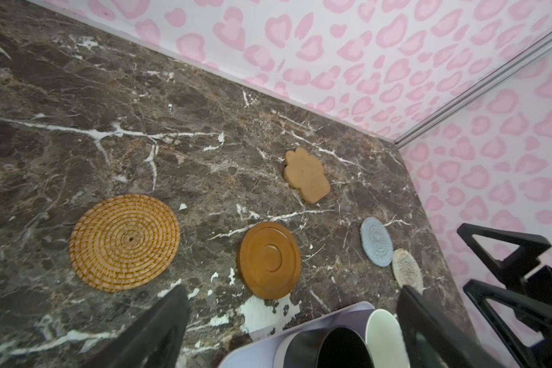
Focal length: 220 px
The real-world width of the paw coaster at column 304, row 170 is close to 12.2 centimetres.
As the crow flies, the dark brown round coaster at column 269, row 258 to the woven rattan coaster at column 124, row 243 is 19.2 centimetres.
Of the grey-blue coaster at column 374, row 234 and the dark brown round coaster at column 269, row 258, the shallower in depth is the dark brown round coaster.
